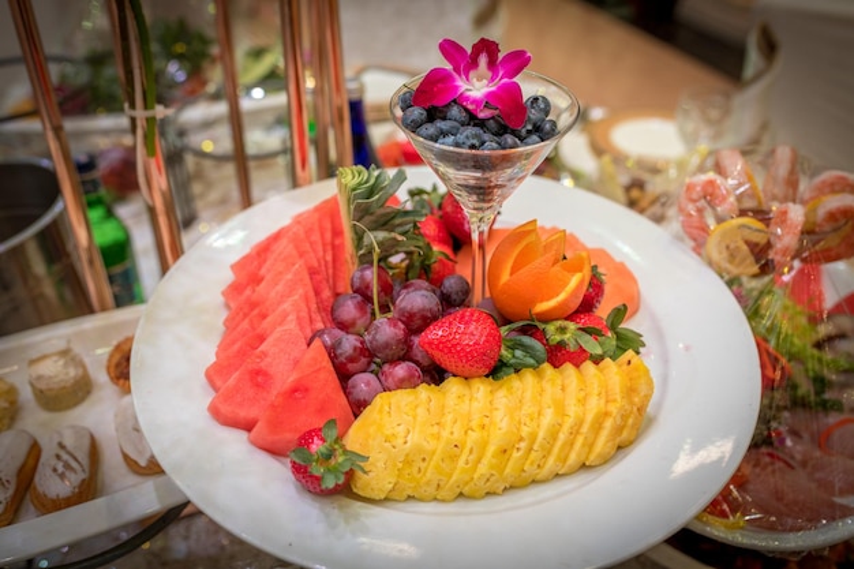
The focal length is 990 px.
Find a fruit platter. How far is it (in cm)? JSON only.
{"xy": [513, 516], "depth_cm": 65.9}
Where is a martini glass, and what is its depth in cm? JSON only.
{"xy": [490, 167], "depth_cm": 68.8}
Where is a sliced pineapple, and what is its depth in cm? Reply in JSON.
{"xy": [498, 429], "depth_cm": 66.8}
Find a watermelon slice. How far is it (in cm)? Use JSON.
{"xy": [303, 404], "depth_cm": 69.5}
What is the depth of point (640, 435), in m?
0.72
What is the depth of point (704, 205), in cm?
87.6
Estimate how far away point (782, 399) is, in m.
0.83
